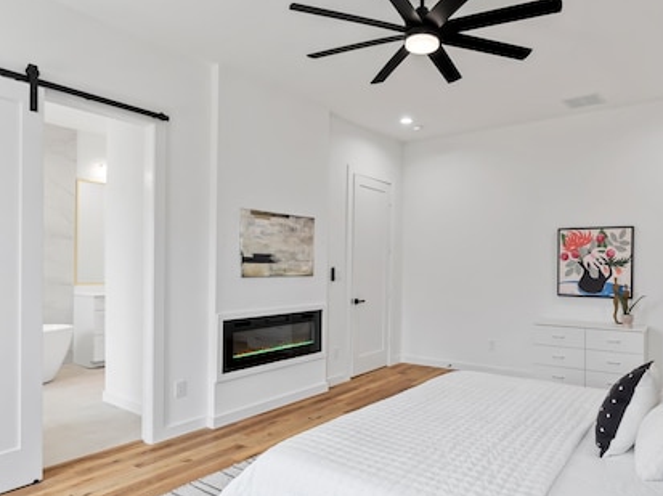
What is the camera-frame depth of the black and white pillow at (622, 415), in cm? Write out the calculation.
Opposite edges: (651, 361), (601, 457)
True span across the line of sight ≈ 43.3 cm
Span in the image = √((651 - 601)² + (457 - 361)²) = 108 px
Focal length ≈ 490 px
Depth = focal length · true span / span in the image = 490 · 43.3 / 108 = 196.5 cm
